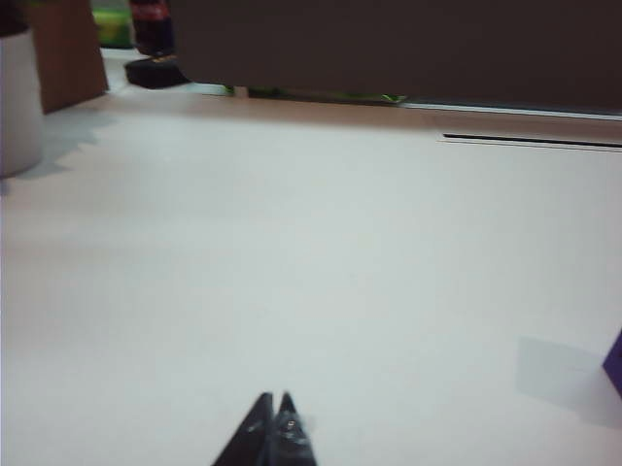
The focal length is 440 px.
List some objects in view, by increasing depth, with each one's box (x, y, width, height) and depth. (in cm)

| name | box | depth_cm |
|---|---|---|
| white cylindrical container | [0, 31, 43, 147] | 45.1 |
| brown cardboard box | [27, 0, 81, 113] | 64.3 |
| black monitor | [172, 0, 450, 113] | 69.7 |
| black round object | [124, 53, 65, 35] | 75.9 |
| dark bottle | [129, 0, 44, 55] | 92.0 |
| green container | [92, 8, 41, 41] | 97.7 |

